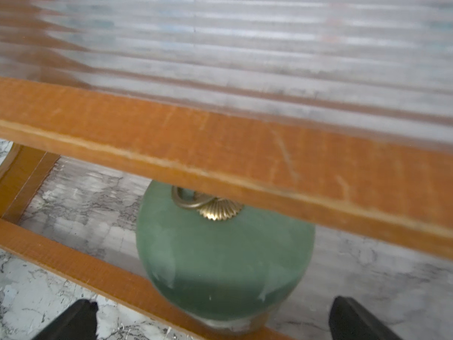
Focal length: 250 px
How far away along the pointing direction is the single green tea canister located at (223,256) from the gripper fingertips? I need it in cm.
1.0 cm
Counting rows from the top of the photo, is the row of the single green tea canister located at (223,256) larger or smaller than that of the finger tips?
smaller
